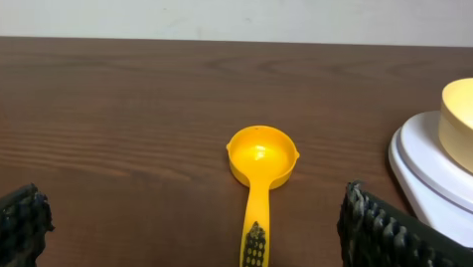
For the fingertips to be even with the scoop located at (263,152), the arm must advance 199 mm.
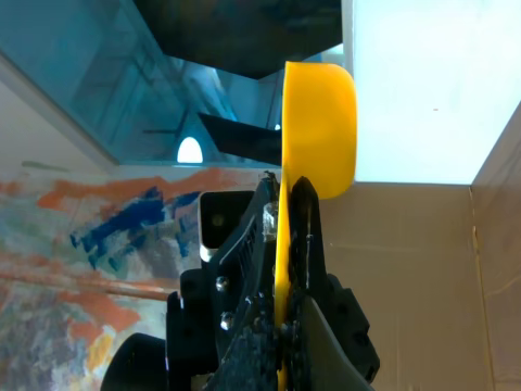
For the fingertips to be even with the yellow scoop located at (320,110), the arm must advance 53 mm.
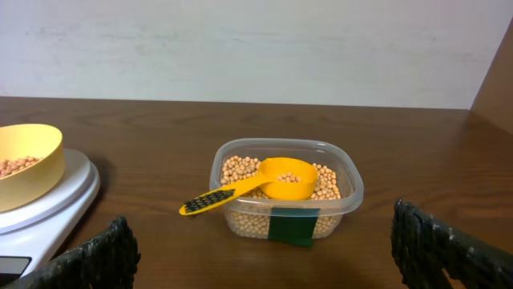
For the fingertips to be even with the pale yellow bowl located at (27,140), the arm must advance 218 mm.
